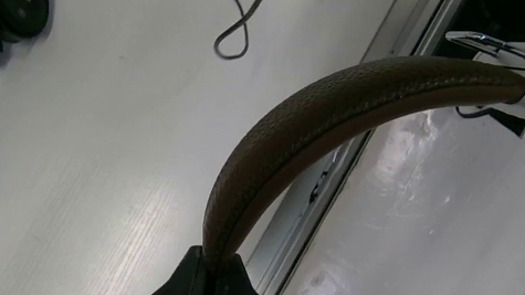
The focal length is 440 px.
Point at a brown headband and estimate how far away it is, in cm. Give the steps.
Pixel: (349, 102)
Opposite edges: (206, 209), (469, 61)
Size in the image = √((469 - 206)² + (209 - 61)²) = 302 px
True size ≈ 7.7 cm
Distance from the camera = focal length × true size / size in the image = 440 × 7.7 / 302 = 11.2 cm
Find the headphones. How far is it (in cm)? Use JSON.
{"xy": [3, 8], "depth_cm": 34.4}
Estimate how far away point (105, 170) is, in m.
0.403
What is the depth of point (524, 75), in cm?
10.9
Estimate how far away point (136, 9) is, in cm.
39.8
